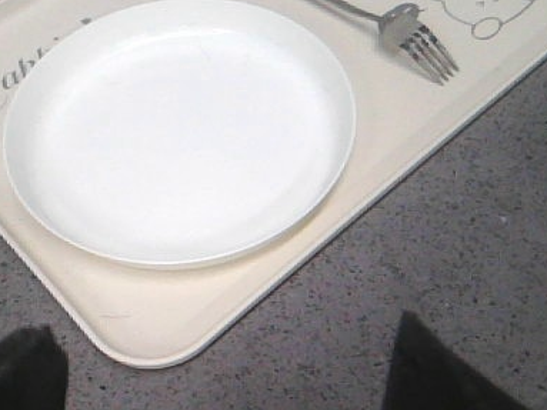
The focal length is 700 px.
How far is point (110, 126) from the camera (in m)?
0.386
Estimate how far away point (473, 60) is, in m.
0.400
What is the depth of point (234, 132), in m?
0.378
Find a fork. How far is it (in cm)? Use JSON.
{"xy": [403, 33], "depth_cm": 39.8}
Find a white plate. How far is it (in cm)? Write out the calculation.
Location: (182, 129)
Endpoints: (4, 132), (353, 132)
Size in the image = 353 - 4 = 349 px
Real size: about 18.0 cm
Depth = focal length * real size / size in the image = 700 * 18.0 / 349 = 36.1 cm
